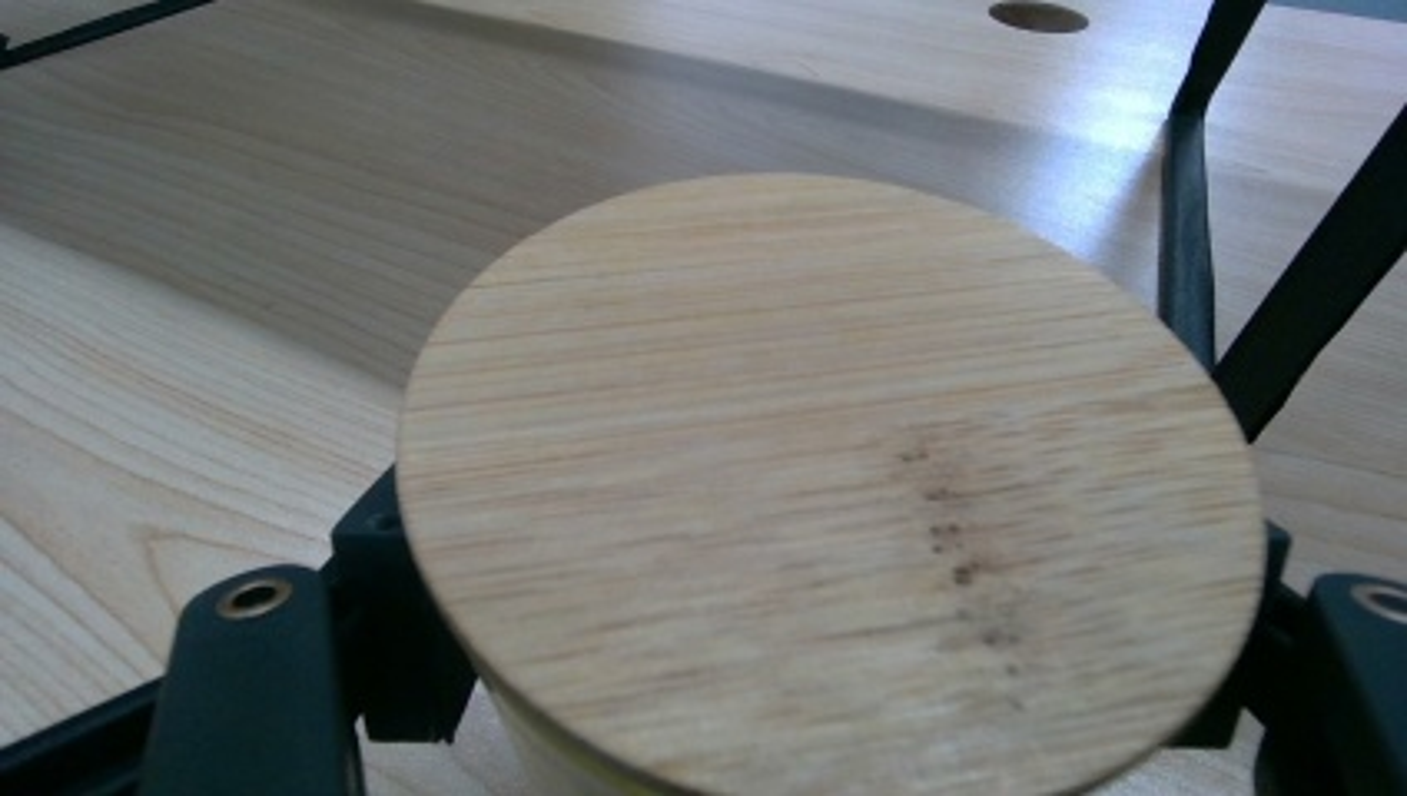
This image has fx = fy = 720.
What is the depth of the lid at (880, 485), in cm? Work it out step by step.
Physical size ~ 6.1 cm
Edges: (399, 485), (1256, 485)
Size in pixels = 1256 - 399 = 857 px
Distance from the camera = focal length * physical size / size in pixels = 720 * 6.1 / 857 = 5.1 cm
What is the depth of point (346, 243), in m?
0.22
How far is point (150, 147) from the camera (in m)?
0.26
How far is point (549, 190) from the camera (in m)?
0.24
